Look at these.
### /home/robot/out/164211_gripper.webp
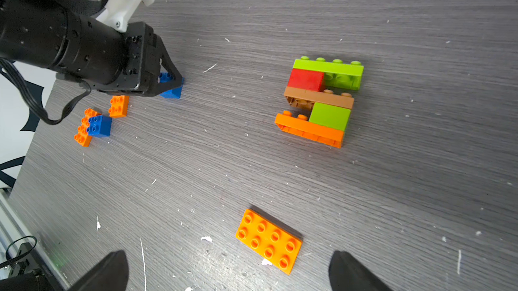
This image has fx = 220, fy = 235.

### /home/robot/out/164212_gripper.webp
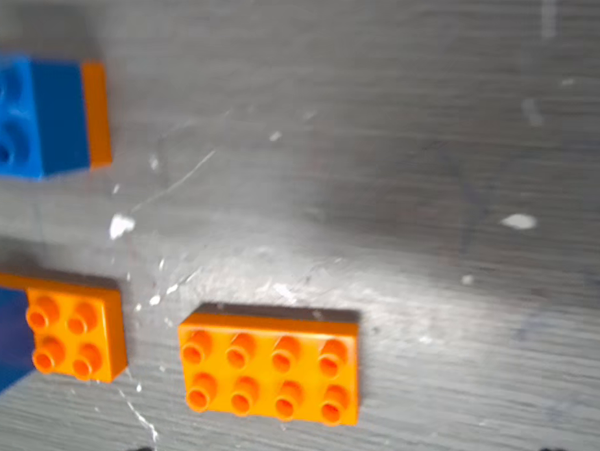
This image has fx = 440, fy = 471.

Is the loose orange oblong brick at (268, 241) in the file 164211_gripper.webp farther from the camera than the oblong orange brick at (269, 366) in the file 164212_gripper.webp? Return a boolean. true
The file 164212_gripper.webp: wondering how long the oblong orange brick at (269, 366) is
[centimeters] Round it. 6
